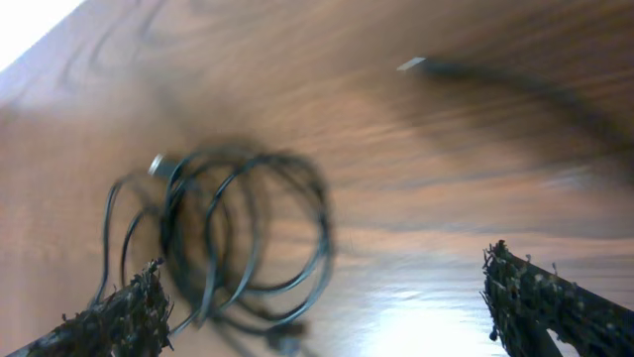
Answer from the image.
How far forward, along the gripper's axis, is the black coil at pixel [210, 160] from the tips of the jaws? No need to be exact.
19 centimetres
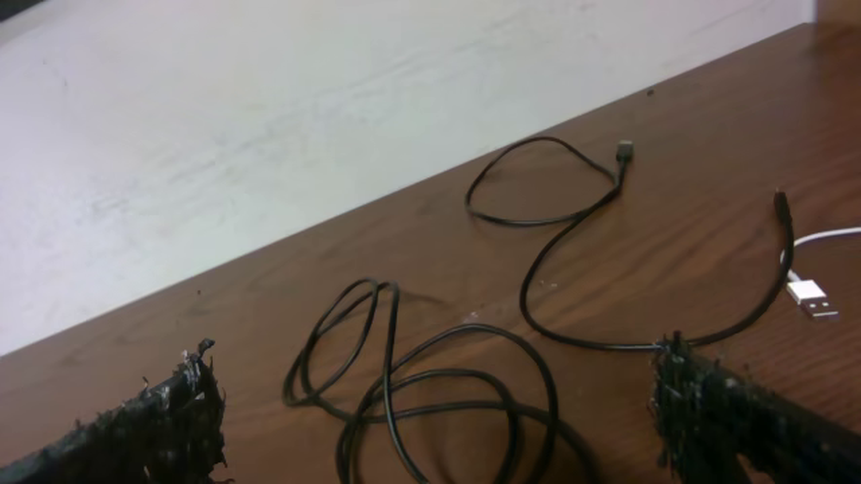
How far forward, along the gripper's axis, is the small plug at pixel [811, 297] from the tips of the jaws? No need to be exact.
15 centimetres
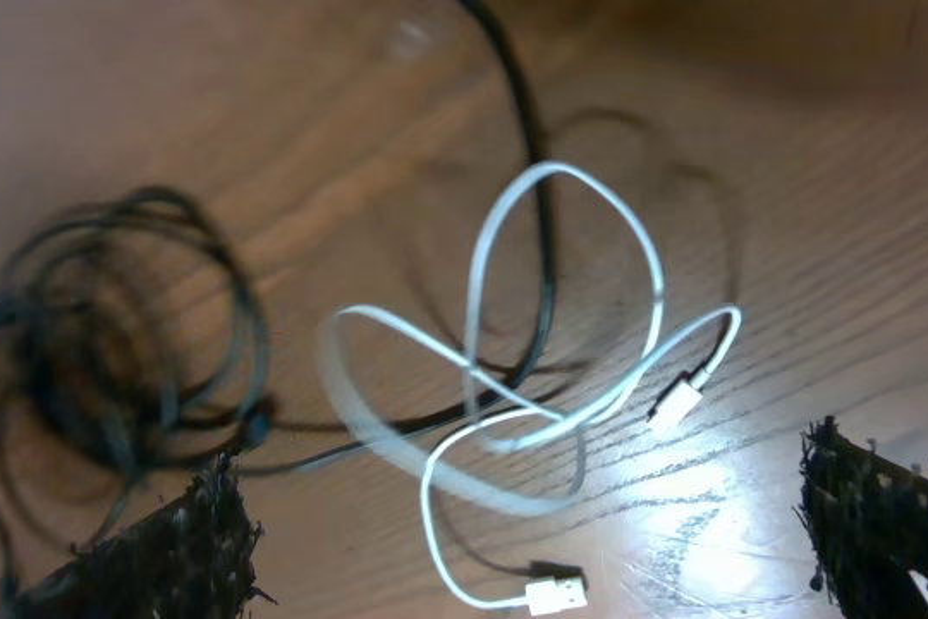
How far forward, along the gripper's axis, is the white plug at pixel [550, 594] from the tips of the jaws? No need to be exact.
11 centimetres
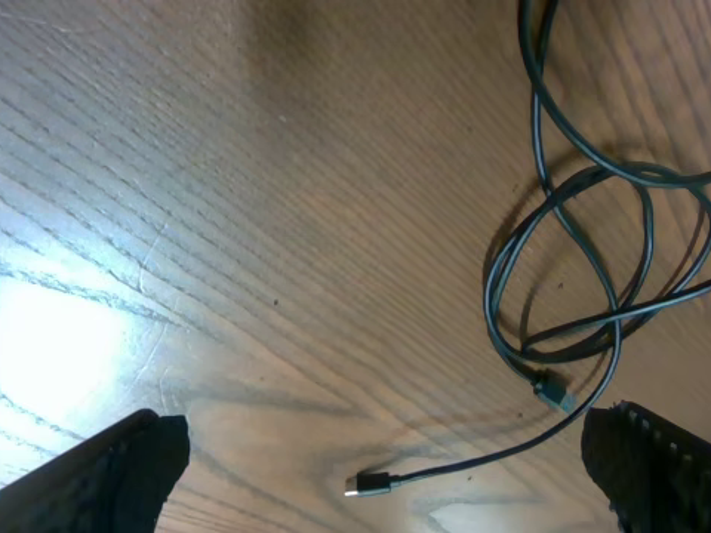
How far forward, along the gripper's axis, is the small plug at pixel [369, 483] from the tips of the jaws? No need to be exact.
13 centimetres
